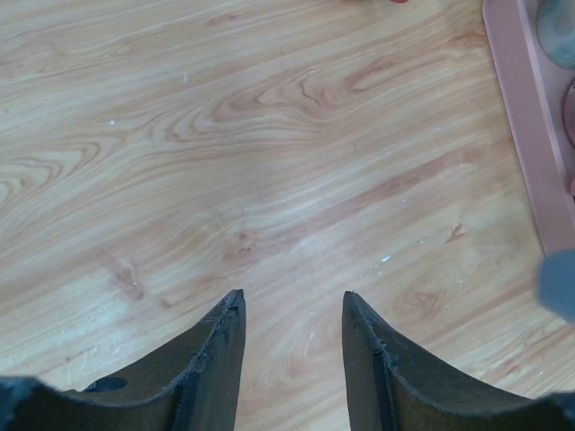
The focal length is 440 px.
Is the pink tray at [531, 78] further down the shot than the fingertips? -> no
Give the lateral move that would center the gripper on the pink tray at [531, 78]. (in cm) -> right by 20.8
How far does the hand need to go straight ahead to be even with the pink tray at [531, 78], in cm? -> 27.8
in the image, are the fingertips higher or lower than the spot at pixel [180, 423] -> higher
